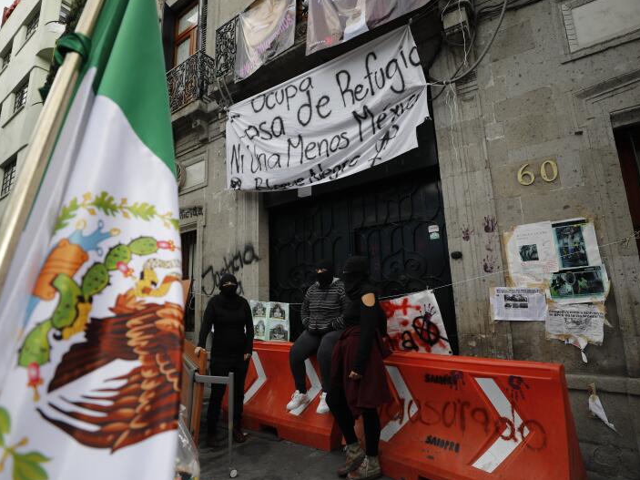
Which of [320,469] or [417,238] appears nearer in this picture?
[320,469]

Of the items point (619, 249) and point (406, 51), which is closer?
point (619, 249)

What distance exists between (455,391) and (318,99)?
455 cm

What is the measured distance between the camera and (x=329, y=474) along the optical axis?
138 inches

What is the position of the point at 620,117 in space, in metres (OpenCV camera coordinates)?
(3.18, -1.29, 3.97)

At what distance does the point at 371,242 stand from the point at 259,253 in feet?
7.57

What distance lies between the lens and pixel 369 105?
5311 millimetres

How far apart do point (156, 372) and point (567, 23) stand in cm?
553

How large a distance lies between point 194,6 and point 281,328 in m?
9.06

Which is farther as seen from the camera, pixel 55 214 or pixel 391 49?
pixel 391 49

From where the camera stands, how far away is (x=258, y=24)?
6847 millimetres

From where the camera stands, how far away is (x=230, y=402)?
3495 mm

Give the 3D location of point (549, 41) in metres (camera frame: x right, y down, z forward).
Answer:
(2.74, -2.37, 4.46)

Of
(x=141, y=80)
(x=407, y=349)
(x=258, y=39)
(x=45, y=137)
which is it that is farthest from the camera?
(x=258, y=39)

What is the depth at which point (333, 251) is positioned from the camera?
6420 mm

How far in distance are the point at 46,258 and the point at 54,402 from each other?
0.36m

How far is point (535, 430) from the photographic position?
292 cm

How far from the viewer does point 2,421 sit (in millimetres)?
820

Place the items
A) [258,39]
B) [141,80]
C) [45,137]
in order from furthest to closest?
[258,39] > [141,80] > [45,137]

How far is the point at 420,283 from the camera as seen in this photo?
17.4 feet

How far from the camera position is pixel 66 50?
1.18m

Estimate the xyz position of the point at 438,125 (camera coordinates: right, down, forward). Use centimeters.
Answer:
(163, -158, 516)

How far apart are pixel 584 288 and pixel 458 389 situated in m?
1.78
